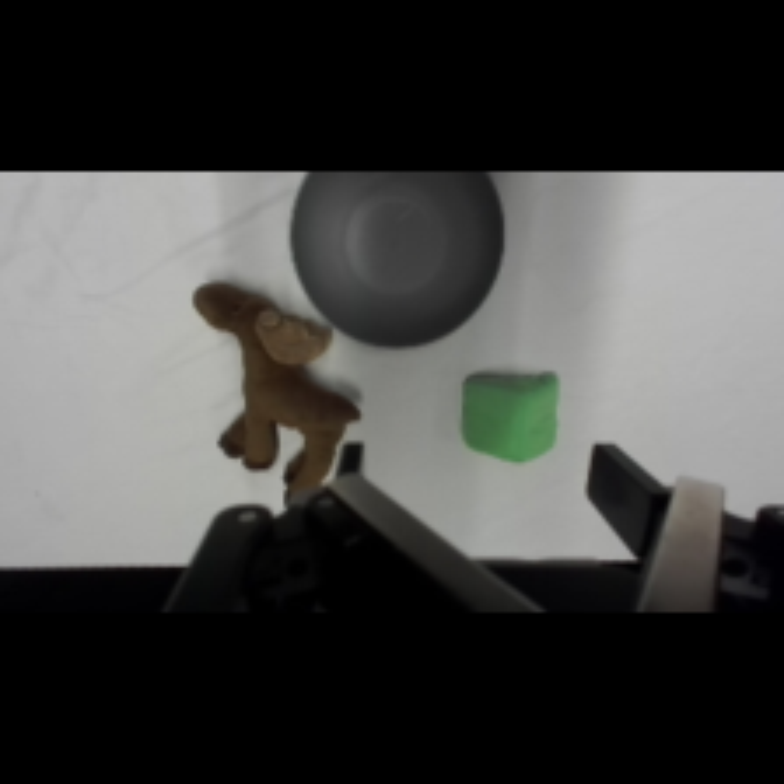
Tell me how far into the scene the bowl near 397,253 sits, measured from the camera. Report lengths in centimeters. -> Roughly 39.1 cm from the viewpoint.
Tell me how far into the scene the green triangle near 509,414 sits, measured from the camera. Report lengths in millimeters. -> I'd estimate 421 mm.
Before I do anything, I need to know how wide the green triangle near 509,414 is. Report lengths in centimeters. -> I'd estimate 9.8 cm.
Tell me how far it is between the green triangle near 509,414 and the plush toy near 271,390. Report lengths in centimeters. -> It's about 23.1 cm.
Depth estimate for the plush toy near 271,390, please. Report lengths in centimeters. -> Close to 39.2 cm.
